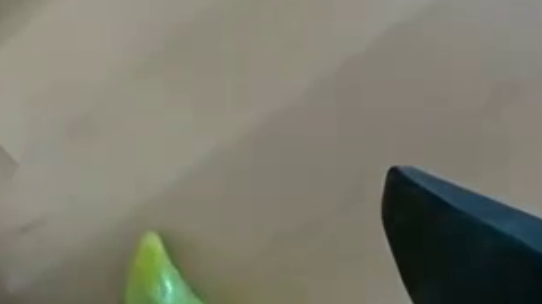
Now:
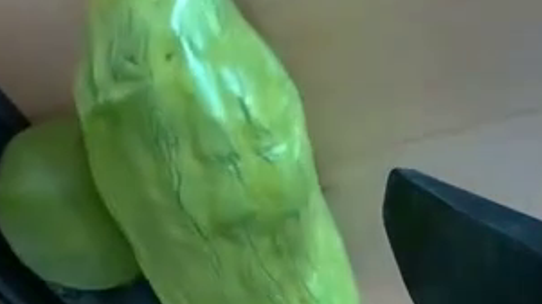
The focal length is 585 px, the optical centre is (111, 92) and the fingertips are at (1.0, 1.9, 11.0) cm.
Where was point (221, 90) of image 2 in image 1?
out of view
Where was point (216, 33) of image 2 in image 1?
out of view
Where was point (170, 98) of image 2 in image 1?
out of view
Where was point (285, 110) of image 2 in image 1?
out of view
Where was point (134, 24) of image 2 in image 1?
[150, 302]
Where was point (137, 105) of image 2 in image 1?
out of view
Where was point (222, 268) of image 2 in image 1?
out of view
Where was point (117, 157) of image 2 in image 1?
out of view
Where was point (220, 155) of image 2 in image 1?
out of view
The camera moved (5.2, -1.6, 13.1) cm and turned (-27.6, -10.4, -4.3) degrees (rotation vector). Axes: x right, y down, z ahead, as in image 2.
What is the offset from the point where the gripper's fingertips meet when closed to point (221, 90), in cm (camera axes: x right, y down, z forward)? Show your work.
In image 1: out of view, so can't triangulate
Depth ≈ 10.5 cm
Right of the camera = (x - centre x) * depth / focal length = (221 - 111) * 10.5 / 585 = 2.0 cm
Down from the camera = (y - centre y) * depth / focal length = (90 - 92) * 10.5 / 585 = 0.0 cm
From the fingertips = (right, down, depth) - fingertips = (2.0, 0.0, 10.5) - (1.0, 1.9, 11.0) = (1.0, -1.9, -0.5) cm
Between the fingers? no
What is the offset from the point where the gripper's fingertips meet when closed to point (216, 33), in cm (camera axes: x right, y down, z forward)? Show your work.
In image 1: out of view, so can't triangulate
Depth ≈ 10.6 cm
Right of the camera = (x - centre x) * depth / focal length = (216 - 111) * 10.6 / 585 = 1.9 cm
Down from the camera = (y - centre y) * depth / focal length = (33 - 92) * 10.6 / 585 = -1.1 cm
From the fingertips = (right, down, depth) - fingertips = (1.9, -1.1, 10.6) - (1.0, 1.9, 11.0) = (0.9, -3.0, -0.4) cm
Between the fingers? no
